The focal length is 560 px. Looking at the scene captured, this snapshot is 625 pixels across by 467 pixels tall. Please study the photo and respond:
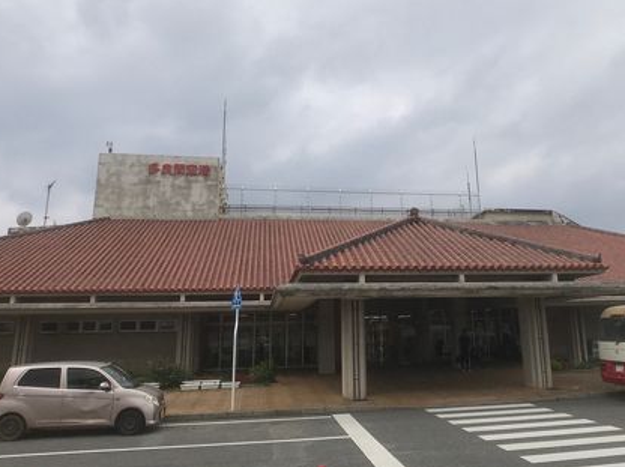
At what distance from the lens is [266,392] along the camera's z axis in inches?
713

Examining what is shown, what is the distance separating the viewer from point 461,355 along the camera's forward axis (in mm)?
23991

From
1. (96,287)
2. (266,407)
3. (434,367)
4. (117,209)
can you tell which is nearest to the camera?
(266,407)

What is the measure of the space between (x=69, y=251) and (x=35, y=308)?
15.0 feet

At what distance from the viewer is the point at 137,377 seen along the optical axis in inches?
801

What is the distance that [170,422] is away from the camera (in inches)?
566

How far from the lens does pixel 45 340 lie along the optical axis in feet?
70.4

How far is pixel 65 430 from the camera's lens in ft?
44.8

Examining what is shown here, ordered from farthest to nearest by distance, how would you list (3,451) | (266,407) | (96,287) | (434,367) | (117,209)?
(117,209) → (434,367) → (96,287) → (266,407) → (3,451)

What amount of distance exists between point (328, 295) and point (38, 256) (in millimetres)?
13849

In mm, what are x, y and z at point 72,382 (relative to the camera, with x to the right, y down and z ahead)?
(-5225, 3264, 13224)

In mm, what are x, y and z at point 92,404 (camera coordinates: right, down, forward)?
(-4719, 3703, 12996)

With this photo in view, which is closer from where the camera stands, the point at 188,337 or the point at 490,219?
the point at 188,337

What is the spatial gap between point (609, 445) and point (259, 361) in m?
14.9

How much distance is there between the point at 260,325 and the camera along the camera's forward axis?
23.0m

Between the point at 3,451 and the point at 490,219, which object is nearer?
the point at 3,451

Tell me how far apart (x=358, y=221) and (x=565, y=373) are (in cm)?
1260

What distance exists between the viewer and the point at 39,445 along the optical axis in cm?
1237

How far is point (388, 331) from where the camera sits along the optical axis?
25393 millimetres

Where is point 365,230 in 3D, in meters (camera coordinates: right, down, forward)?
(2.60, -0.14, 26.93)

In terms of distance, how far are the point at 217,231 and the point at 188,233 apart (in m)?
1.29

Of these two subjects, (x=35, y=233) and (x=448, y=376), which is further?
(x=35, y=233)

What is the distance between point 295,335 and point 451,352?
24.9 ft
